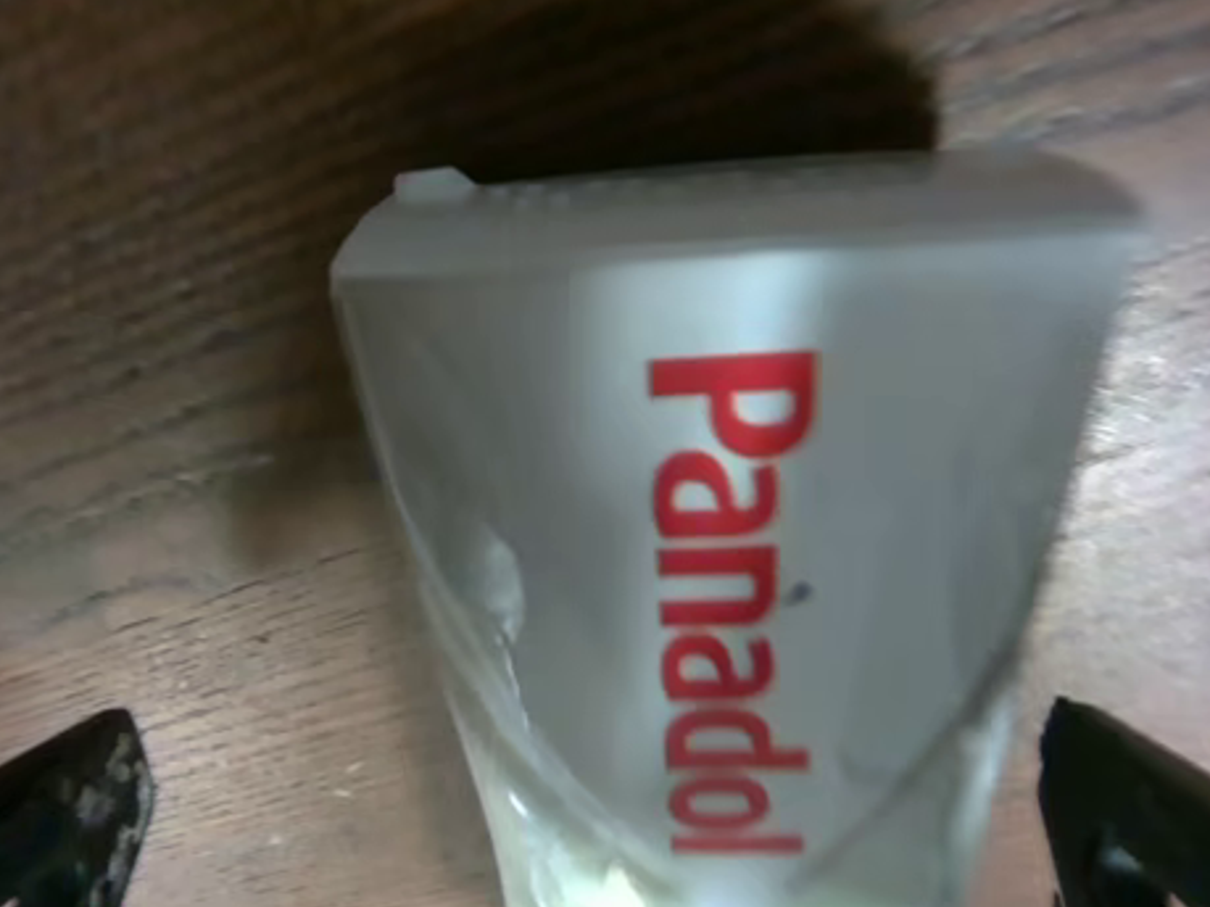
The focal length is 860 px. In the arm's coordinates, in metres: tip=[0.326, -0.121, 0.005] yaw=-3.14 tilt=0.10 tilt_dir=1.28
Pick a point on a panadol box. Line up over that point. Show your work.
Panadol box: pixel (742, 475)
Going straight down, the gripper lands at: (560, 759)
Offset right in the image ≈ 0.014 m
Offset up in the image ≈ 0.043 m
Image right, in the arm's axes = (cos(yaw), sin(yaw)) = (cos(-3.14), sin(-3.14)) = (-1.000, -0.002)
Image up, in the arm's axes = (-sin(yaw), cos(yaw)) = (0.002, -1.000)
Move = offset right · image right + offset up · image up = 0.014 · (-1.000, -0.002) + 0.043 · (0.002, -1.000) = (-0.014, -0.043) m
Goal = tip + move = (0.326, -0.121) + (-0.014, -0.043) = (0.312, -0.164) m
Length of the move = √((-0.014)² + (-0.043)²) = 0.045 m
Lined up before moving (within 0.02 m)? 0.045 ≥ 0.02, so no
